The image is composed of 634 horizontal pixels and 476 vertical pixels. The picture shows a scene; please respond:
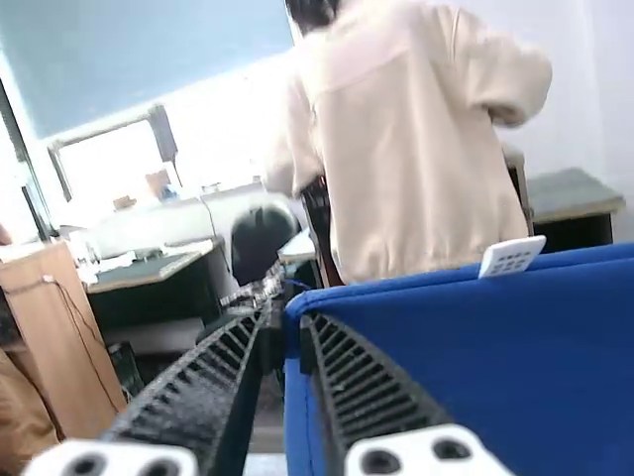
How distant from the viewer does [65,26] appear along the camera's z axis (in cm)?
251.9

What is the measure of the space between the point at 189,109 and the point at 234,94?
0.882ft

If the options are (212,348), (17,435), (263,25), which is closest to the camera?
(212,348)

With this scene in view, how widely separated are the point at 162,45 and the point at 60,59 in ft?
2.13

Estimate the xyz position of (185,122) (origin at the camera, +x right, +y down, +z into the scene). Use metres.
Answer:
(-0.648, -0.604, 2.439)

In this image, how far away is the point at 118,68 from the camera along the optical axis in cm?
247.7

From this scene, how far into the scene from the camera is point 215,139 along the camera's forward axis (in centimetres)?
240.5

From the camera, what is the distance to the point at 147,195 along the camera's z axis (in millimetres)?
2557

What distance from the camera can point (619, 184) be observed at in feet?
5.07

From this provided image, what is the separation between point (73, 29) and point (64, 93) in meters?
0.35

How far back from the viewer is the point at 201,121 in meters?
2.42

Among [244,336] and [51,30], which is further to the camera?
[51,30]

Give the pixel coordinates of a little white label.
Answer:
[510,256]

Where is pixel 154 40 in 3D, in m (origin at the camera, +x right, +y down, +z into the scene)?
(-0.803, -1.028, 2.399)

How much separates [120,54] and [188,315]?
1467 millimetres

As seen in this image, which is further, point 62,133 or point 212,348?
point 62,133

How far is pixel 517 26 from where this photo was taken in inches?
65.38

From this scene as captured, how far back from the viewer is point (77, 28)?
2504 mm
